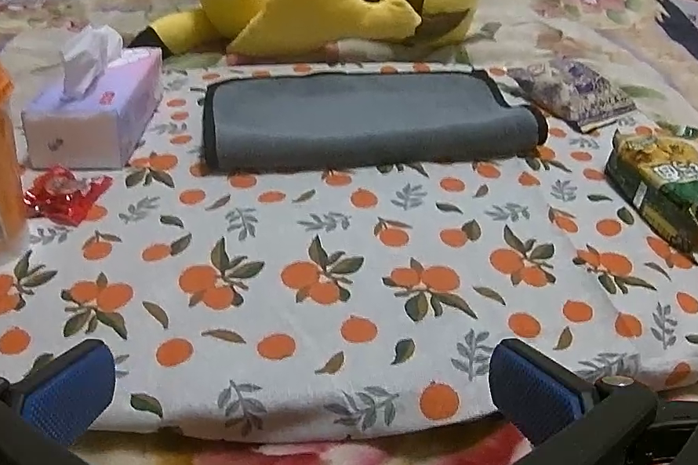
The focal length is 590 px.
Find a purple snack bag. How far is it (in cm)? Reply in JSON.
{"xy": [575, 95], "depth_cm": 56.8}
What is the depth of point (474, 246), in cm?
39.7
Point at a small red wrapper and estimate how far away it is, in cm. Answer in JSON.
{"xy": [64, 194], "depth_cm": 42.5}
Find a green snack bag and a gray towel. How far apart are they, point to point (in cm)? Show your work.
Green snack bag: pixel (692, 189), depth ≈ 39.3 cm
Gray towel: pixel (367, 122), depth ≈ 51.6 cm
Gap in the image plane ≈ 26.2 cm
Depth gap = 51.6 - 39.3 = 12.3 cm
Distance = √(gap in the image plane² + depth gap²) = √(26.2² + 12.3²) = 28.9 cm
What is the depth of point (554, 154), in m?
0.52
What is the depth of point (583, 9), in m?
0.99
